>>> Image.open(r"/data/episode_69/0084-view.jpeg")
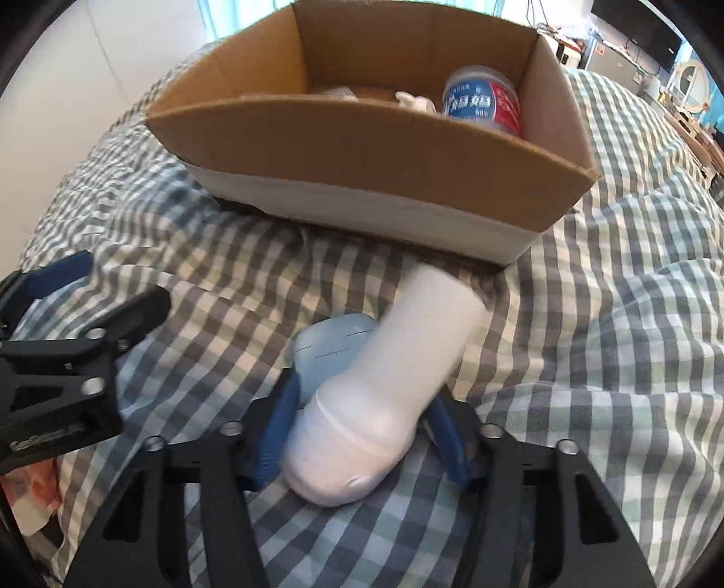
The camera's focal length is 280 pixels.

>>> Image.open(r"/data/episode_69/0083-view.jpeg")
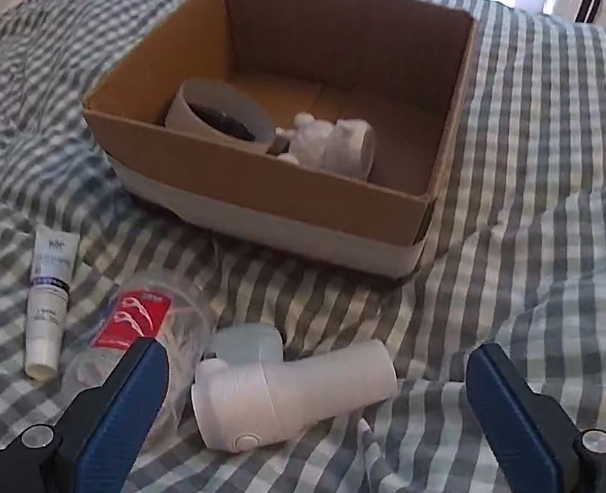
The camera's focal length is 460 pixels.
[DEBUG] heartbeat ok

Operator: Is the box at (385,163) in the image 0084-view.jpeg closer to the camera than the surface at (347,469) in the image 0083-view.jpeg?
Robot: yes
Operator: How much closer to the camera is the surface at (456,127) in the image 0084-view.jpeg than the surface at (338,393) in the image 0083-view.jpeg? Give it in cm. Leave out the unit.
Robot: 14.0
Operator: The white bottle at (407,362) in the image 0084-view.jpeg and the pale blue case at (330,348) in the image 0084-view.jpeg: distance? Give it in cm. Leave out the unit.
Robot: 5.2
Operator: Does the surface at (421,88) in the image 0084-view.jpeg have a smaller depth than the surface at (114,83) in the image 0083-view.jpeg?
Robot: yes
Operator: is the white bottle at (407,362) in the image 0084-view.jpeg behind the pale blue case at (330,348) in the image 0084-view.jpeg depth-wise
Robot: no
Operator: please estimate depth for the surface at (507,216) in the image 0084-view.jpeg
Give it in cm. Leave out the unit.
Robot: 10.4
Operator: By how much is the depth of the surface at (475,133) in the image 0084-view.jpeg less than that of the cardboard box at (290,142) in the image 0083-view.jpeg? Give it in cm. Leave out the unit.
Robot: 26.7
